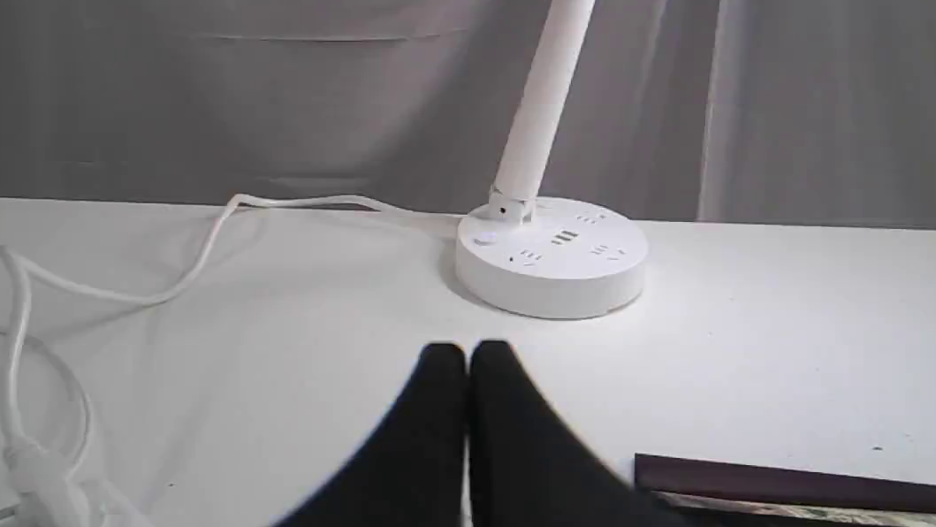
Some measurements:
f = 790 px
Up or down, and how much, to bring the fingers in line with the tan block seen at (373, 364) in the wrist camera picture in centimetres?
Not visible

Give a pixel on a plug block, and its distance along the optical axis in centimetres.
(51, 500), 31.5 cm

